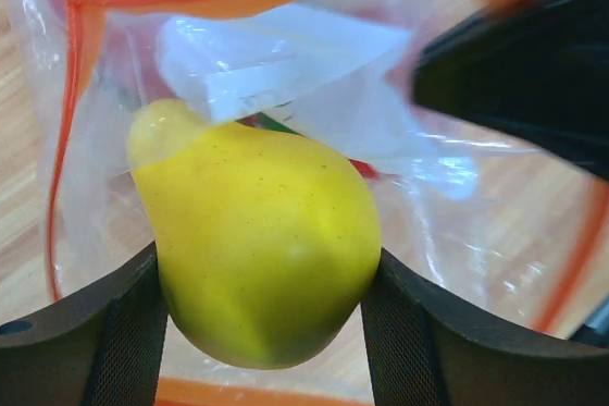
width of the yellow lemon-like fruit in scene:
63 mm
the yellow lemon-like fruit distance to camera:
96 mm
